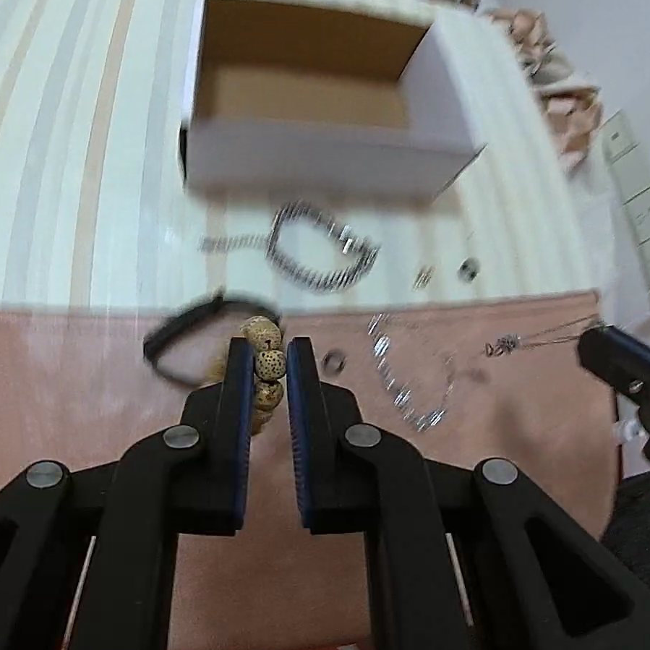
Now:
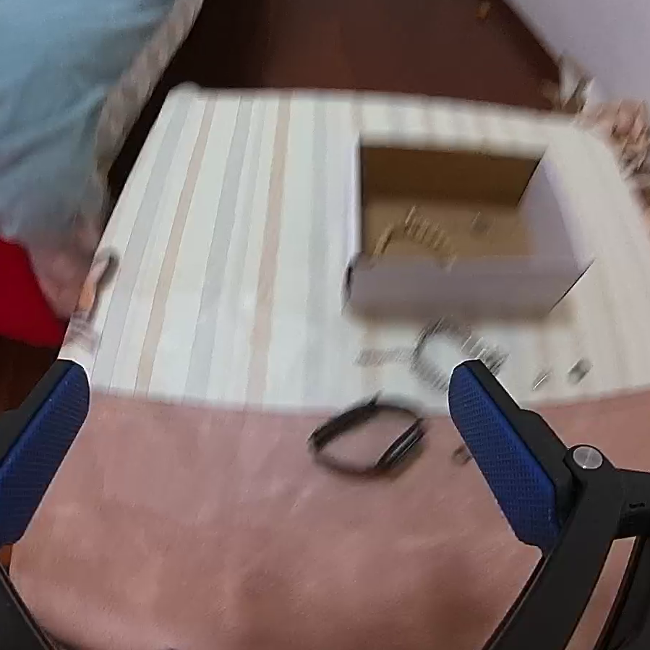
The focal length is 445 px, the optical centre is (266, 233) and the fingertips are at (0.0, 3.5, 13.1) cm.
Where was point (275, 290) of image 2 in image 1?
[105, 168]
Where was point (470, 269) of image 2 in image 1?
[335, 136]
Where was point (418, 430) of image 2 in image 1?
[275, 332]
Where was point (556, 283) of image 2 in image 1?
[441, 164]
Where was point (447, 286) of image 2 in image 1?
[306, 157]
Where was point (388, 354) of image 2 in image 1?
[237, 240]
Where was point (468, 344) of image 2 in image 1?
[333, 232]
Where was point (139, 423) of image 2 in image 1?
out of view
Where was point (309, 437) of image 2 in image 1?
[145, 343]
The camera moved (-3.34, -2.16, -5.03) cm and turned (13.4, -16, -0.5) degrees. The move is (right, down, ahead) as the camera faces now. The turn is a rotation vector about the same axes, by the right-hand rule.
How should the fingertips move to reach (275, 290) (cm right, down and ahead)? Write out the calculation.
Same point in image 1: (105, 168)
Lens distortion: too large to triangulate
Estimated depth ≈ 35.7 cm
Right of the camera = (x - centre x) · depth / focal length = (275 - 266) · 35.7 / 445 = 0.7 cm
Down from the camera = (y - centre y) · depth / focal length = (290 - 233) · 35.7 / 445 = 4.6 cm
Offset = (right, down, depth) - fingertips = (0.7, 4.6, 35.7) - (0.0, 3.5, 13.1) = (0.7, 1.1, 22.6) cm
Between the fingers? no
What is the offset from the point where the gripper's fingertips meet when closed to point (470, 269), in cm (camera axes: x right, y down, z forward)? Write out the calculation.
Same point in image 1: (335, 136)
Lens distortion: too large to triangulate
Estimated depth ≈ 27.2 cm
Right of the camera ≈ 13.5 cm
Down from the camera ≈ 2.4 cm
Offset = (right, down, depth) - fingertips = (13.5, 2.4, 27.2) - (0.0, 3.5, 13.1) = (13.5, -1.1, 14.1) cm
Between the fingers? no
